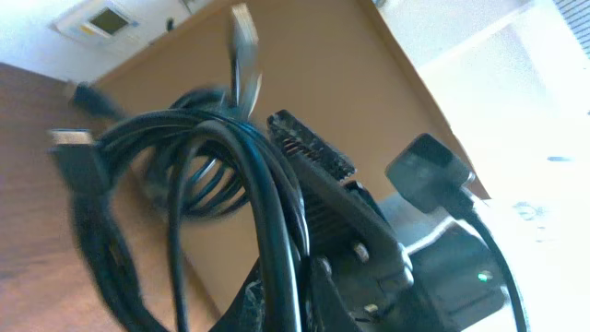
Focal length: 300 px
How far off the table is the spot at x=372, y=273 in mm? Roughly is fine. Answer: Its height is 436 millimetres.
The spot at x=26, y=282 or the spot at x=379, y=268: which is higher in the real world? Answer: It's the spot at x=379, y=268.
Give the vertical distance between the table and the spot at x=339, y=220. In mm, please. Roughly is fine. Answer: It's 436 millimetres up.
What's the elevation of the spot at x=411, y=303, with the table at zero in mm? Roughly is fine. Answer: Its height is 448 millimetres.
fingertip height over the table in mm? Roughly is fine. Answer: The drop is 416 millimetres.
